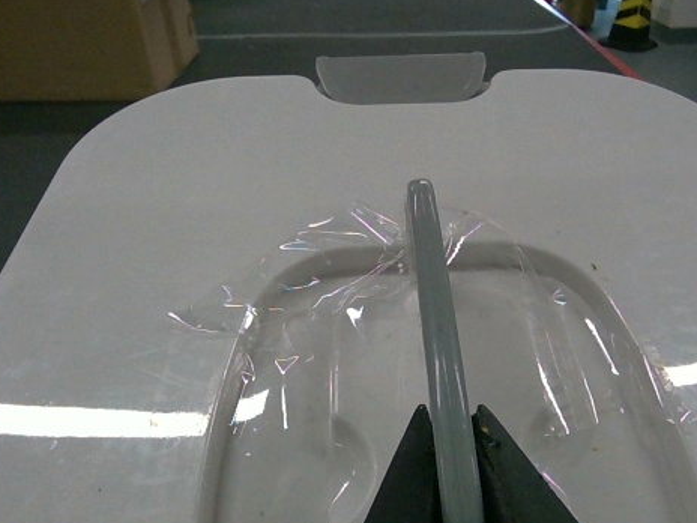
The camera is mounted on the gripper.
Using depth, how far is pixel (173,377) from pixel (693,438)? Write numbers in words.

Eleven centimetres

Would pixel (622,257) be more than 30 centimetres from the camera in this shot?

No

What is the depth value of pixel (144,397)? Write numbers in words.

Fourteen centimetres

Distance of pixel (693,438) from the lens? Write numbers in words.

Twelve centimetres

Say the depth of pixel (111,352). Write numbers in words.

Fifteen centimetres

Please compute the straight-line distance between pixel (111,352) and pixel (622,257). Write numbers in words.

Thirteen centimetres

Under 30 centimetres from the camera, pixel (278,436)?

Yes

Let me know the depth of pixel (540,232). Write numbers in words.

Seventeen centimetres

